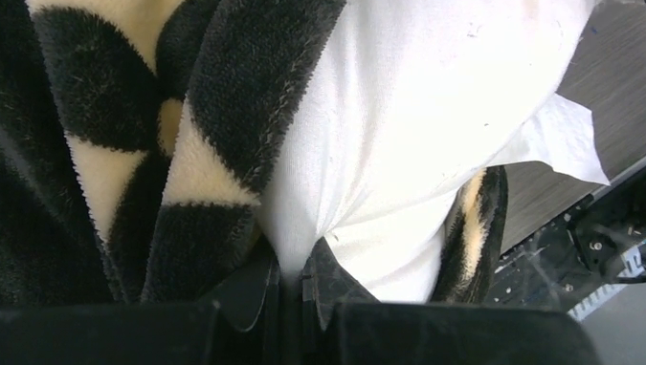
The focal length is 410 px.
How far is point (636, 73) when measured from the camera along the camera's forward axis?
458mm

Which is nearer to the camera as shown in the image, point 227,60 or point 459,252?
point 227,60

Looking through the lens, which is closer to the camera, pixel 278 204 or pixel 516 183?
pixel 278 204

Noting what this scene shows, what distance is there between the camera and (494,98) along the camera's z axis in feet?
0.568

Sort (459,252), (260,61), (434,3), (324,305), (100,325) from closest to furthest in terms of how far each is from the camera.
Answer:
1. (100,325)
2. (324,305)
3. (260,61)
4. (434,3)
5. (459,252)

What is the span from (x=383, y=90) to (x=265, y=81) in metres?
0.054

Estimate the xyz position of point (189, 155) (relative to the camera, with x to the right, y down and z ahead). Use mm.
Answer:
(-34, -7, 102)

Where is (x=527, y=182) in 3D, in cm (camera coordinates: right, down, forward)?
(20.9, 0.0, 43.6)

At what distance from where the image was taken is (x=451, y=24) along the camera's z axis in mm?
155

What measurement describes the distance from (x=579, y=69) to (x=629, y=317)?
30.5 cm

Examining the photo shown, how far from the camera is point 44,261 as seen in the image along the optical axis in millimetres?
172

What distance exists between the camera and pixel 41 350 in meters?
0.030

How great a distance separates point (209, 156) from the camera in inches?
4.00

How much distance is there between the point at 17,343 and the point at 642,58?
1.894 feet

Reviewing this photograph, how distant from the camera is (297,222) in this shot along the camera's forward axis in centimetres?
11.5

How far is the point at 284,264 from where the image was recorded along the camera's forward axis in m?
0.103

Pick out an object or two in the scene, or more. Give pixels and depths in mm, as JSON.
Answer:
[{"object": "pillowcase", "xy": [428, 77], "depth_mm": 153}]

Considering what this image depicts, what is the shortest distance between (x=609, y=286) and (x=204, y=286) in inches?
21.02
